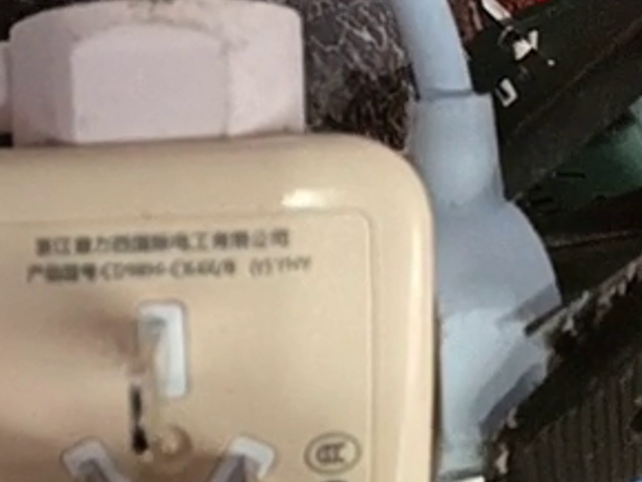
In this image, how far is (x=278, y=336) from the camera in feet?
0.242

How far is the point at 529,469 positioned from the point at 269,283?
3.7cm

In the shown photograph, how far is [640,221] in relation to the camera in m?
0.131

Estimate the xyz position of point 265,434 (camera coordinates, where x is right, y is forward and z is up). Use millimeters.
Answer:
(-5, 74, -19)

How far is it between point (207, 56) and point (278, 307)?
1.01 inches

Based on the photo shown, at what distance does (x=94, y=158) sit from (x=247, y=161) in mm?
15

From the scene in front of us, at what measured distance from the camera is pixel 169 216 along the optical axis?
0.233ft

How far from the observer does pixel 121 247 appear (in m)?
0.070

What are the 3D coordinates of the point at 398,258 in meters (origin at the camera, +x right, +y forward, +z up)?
(0.008, 0.076, -0.002)

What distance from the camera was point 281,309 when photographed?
74 mm

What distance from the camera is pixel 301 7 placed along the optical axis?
0.190 m

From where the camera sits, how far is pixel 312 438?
0.247 feet

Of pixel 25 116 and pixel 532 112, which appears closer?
pixel 25 116

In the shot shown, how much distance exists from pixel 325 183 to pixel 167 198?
0.015 meters

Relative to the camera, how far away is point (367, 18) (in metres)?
0.205

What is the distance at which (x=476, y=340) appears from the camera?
81mm

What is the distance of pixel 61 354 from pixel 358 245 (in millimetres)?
31

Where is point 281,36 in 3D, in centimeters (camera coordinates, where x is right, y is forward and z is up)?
(-0.4, 7.9, 2.2)

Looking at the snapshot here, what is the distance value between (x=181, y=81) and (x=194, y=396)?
0.102 feet

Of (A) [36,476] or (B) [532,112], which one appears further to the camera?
(B) [532,112]

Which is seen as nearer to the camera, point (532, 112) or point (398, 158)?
point (398, 158)
